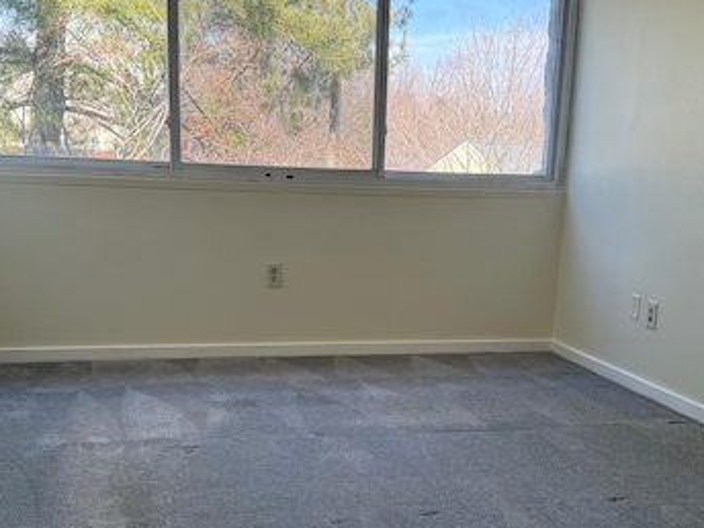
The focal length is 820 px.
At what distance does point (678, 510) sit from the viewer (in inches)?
90.8

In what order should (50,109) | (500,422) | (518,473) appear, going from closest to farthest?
1. (518,473)
2. (500,422)
3. (50,109)

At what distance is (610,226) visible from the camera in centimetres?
391

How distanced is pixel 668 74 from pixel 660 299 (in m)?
0.95

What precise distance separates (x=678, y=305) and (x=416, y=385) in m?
1.17

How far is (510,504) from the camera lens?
232 cm

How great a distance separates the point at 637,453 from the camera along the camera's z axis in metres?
2.79

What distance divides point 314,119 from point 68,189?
1.19 meters

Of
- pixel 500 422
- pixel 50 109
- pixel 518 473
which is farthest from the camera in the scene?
pixel 50 109

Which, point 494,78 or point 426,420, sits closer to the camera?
point 426,420

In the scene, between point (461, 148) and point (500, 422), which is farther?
point (461, 148)

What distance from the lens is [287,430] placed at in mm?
2941

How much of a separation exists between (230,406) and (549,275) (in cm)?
198

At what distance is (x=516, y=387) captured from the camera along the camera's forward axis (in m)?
3.62

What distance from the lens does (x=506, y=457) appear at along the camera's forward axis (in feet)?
8.90

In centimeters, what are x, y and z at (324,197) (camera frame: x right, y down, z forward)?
(-13, -32, 406)

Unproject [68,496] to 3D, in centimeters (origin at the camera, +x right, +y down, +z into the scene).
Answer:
(-81, 67, 232)

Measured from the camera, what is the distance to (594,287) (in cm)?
404

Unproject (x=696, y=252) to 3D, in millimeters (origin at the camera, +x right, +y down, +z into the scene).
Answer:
(1404, -43, 3279)

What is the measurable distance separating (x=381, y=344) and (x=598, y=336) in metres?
1.09

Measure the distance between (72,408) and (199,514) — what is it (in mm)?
1146

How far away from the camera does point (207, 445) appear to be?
2773 millimetres

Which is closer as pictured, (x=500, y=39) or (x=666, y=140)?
(x=666, y=140)
